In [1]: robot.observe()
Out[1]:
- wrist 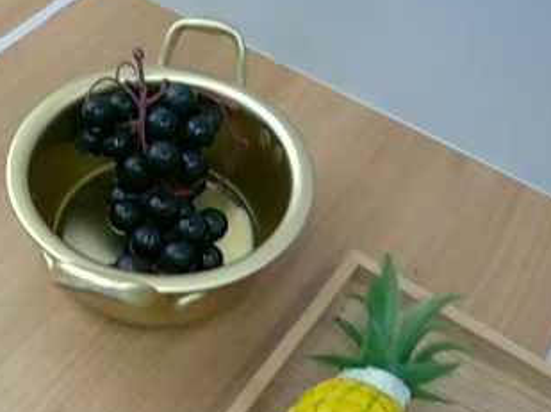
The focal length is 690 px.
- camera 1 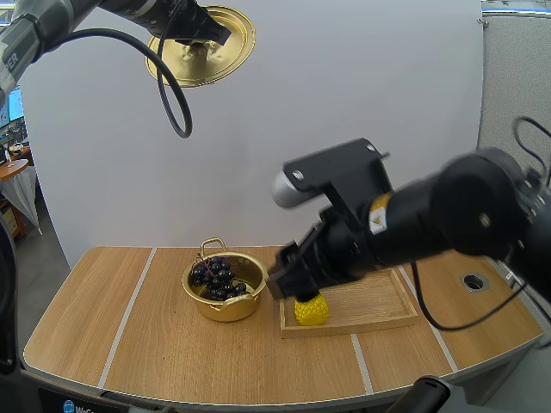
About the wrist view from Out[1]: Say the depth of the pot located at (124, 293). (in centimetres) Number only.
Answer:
29.5
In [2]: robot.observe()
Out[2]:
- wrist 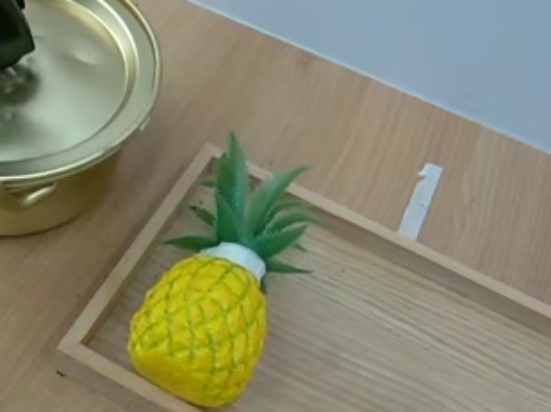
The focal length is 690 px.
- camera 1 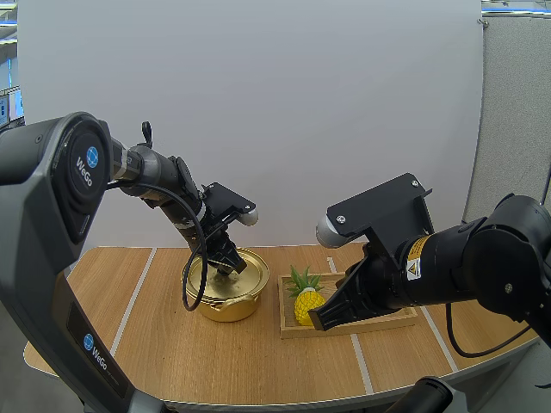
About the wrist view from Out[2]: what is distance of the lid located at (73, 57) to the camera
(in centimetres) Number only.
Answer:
36.3
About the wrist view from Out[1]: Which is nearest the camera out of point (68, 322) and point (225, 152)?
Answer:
point (68, 322)
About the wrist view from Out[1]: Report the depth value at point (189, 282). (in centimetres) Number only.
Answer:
32.8
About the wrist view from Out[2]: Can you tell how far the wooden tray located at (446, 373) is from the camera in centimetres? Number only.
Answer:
36.9
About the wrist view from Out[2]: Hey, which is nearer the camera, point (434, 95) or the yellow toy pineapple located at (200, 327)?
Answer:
yellow toy pineapple located at (200, 327)
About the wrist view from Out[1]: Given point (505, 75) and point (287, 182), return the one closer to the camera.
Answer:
point (287, 182)
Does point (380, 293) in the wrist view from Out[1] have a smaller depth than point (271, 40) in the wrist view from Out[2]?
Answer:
Yes
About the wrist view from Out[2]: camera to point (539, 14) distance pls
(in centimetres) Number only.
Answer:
45.3
